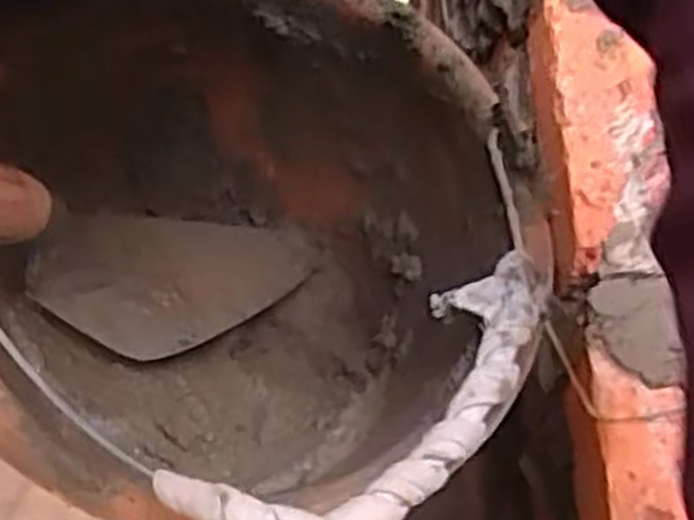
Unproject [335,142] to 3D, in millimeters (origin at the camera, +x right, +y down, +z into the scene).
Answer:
(-8, -57, 455)

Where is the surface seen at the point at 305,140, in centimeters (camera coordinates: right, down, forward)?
(-2.3, -6.0, 46.3)

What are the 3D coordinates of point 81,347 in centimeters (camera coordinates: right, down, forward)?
(-11.6, 3.8, 38.7)

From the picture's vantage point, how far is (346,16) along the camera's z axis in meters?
0.418

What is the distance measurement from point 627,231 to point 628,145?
0.179ft

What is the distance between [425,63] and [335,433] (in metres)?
0.164

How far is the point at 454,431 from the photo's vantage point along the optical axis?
0.292m

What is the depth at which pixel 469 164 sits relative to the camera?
1.270ft

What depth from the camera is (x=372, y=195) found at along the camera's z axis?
45.4 centimetres

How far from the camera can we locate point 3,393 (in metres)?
0.303

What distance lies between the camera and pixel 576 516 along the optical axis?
47.5cm

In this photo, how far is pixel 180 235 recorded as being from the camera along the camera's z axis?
461 millimetres

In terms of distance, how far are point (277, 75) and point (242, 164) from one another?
6.8 cm

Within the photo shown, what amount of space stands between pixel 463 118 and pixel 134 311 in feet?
0.532

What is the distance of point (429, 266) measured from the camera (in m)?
0.424

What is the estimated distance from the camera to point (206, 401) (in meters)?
0.420
